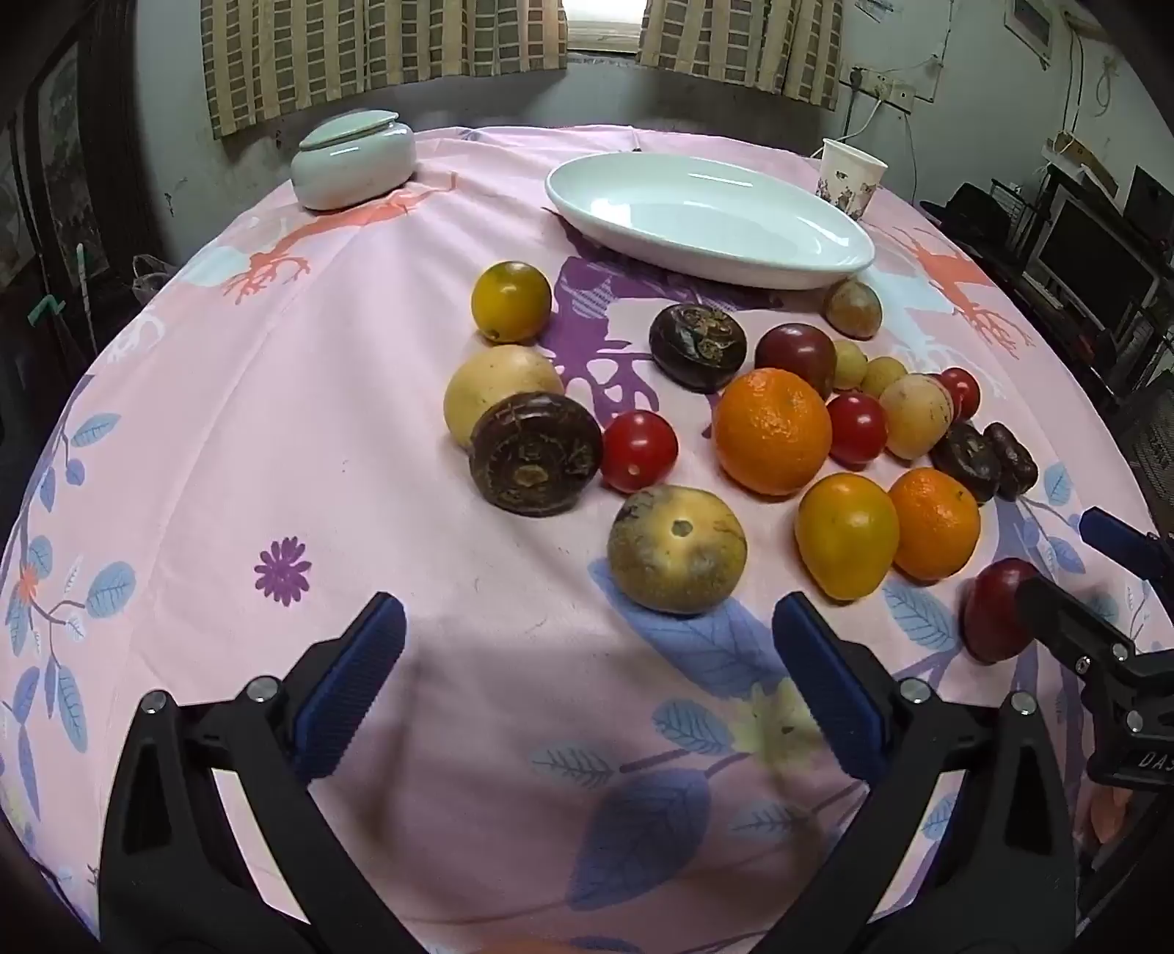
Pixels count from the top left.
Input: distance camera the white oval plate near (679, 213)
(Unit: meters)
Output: 0.318 meters
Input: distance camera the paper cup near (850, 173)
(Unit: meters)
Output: 0.312 meters
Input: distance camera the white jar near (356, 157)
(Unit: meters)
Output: 0.310 meters
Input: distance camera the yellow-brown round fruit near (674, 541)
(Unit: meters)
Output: 0.121 meters
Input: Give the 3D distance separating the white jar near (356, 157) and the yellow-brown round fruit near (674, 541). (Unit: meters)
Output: 0.436 meters
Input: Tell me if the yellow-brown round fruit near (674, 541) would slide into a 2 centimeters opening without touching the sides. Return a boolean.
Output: false
